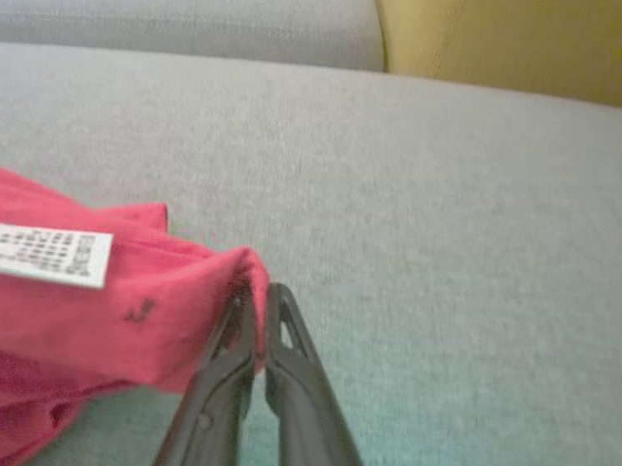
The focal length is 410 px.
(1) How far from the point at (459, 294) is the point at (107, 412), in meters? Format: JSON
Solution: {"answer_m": 0.15}
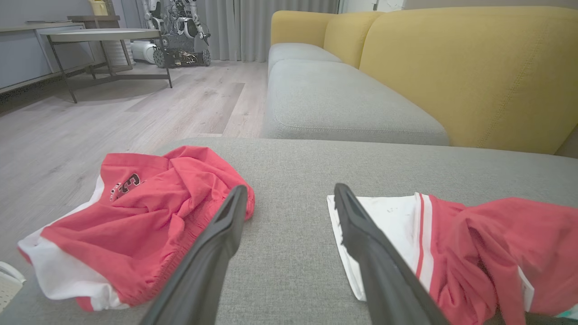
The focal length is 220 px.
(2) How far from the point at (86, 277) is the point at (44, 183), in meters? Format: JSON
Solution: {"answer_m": 1.07}
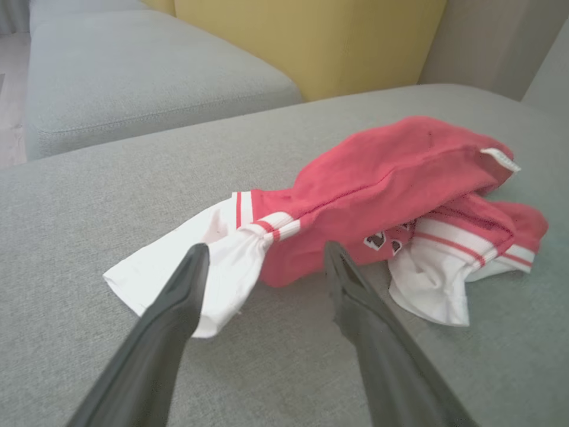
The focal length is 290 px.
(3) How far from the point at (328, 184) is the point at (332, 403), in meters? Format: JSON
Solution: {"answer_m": 0.12}
